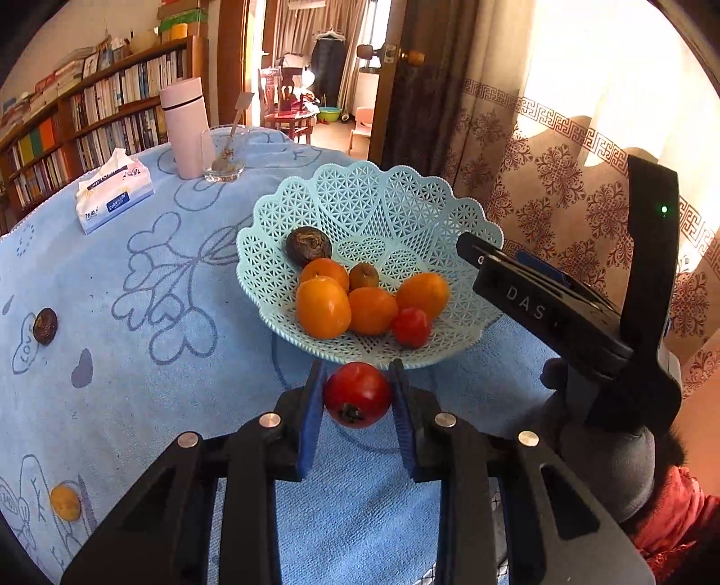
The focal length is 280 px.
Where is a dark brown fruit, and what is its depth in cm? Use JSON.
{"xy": [308, 246], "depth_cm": 22.1}
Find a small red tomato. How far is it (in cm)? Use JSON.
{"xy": [411, 327], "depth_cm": 17.5}
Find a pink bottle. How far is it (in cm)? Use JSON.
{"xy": [185, 126], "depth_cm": 27.8}
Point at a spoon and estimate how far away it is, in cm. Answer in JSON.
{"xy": [224, 155], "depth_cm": 31.6}
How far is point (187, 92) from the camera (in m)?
0.242
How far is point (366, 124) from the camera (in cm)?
259.6
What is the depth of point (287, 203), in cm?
23.9
